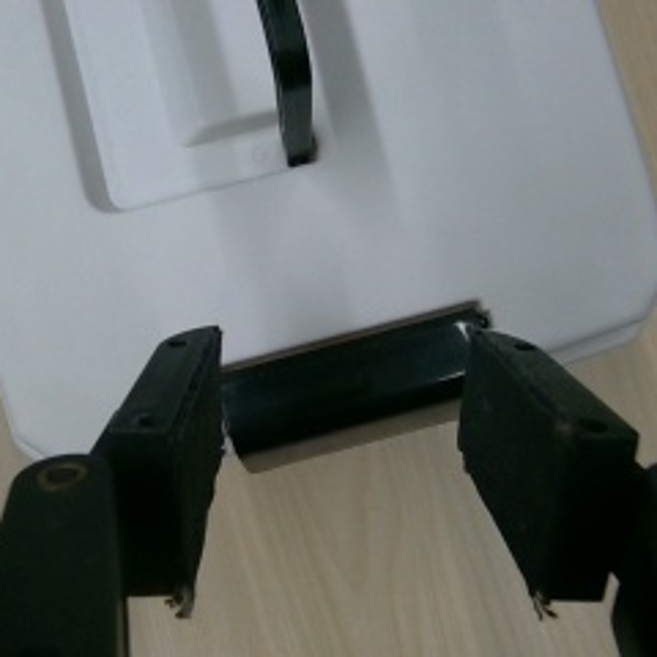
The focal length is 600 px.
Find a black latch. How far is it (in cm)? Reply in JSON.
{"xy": [349, 392], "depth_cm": 14.7}
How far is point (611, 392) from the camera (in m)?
0.29
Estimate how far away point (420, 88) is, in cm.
15.3
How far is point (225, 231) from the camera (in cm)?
14.9
